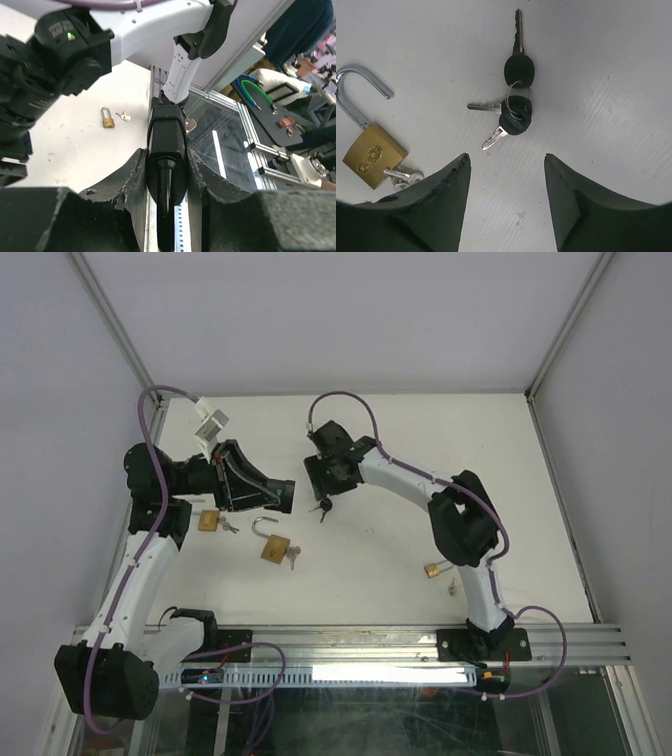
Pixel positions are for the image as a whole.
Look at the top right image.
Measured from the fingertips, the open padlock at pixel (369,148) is 17.7cm away.
